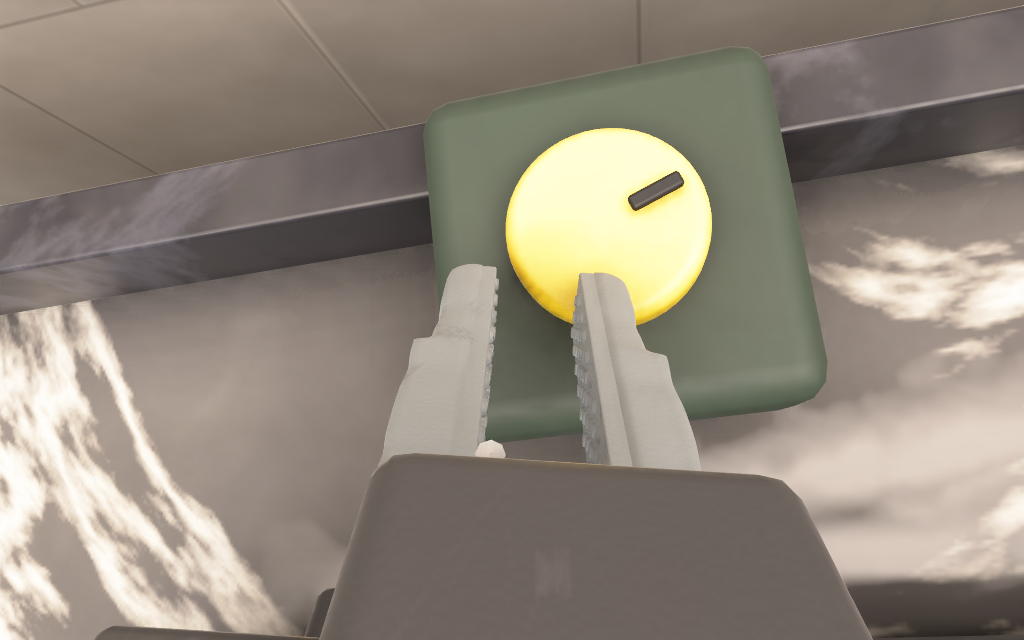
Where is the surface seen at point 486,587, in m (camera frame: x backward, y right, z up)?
(-0.040, -0.001, -0.015)

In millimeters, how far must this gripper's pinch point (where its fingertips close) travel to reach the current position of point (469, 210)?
38

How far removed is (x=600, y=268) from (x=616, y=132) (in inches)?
1.41

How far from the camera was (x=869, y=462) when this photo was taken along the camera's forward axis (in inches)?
8.53

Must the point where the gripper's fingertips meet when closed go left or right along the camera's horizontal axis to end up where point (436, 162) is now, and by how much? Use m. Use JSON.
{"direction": "left", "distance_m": 0.027}

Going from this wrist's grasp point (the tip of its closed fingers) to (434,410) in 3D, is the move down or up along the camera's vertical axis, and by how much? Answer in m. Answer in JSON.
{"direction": "down", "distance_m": 0.019}

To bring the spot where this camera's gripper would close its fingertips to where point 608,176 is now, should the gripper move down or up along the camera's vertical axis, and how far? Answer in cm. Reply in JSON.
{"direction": "up", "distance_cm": 3.1}

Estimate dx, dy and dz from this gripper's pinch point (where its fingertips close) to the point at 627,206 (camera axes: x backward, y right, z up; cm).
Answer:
(-0.5, 2.3, 2.3)

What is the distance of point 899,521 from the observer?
0.696 feet

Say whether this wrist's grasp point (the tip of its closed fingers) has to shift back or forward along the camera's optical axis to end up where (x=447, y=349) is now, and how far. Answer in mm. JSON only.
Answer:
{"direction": "back", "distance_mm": 42}

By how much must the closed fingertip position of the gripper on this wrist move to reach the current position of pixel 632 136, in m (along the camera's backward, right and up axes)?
(-0.008, 0.025, 0.042)

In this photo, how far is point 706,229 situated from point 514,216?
0.05 metres

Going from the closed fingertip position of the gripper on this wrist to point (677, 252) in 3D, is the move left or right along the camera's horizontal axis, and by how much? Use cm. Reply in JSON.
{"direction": "right", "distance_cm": 3.4}

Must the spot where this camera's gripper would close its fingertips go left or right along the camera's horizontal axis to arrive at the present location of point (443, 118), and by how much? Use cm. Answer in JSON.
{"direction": "left", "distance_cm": 2.5}

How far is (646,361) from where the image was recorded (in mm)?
127

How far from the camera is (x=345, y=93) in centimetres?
78.6

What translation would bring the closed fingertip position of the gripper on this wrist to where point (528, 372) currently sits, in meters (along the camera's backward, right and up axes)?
(-0.012, -0.001, -0.018)

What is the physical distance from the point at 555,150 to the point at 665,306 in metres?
0.05

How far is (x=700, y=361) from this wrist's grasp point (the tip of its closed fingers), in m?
0.04

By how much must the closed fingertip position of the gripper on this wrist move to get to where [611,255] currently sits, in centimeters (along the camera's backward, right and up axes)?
(-0.3, 1.9, 1.1)
